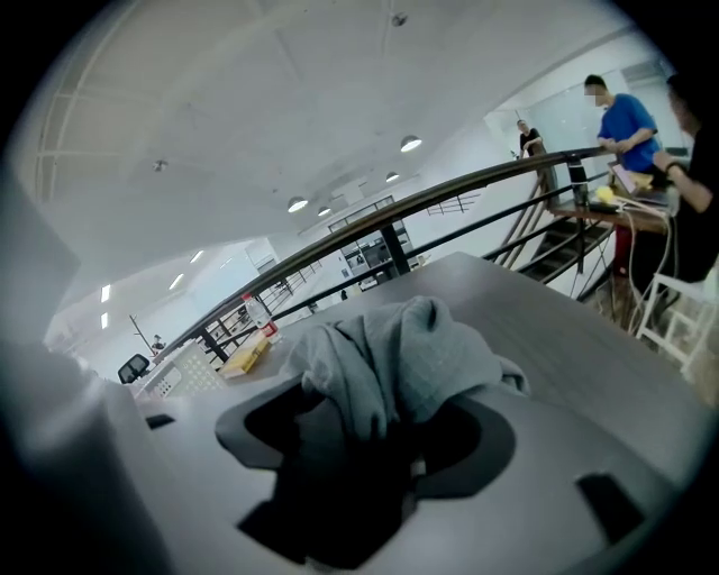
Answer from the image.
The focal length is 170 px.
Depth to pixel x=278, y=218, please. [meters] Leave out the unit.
5.31

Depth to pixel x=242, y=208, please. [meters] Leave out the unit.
3.51

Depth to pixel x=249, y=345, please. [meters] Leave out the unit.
0.67

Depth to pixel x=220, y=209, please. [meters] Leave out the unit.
2.86

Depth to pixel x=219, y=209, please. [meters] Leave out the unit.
2.83

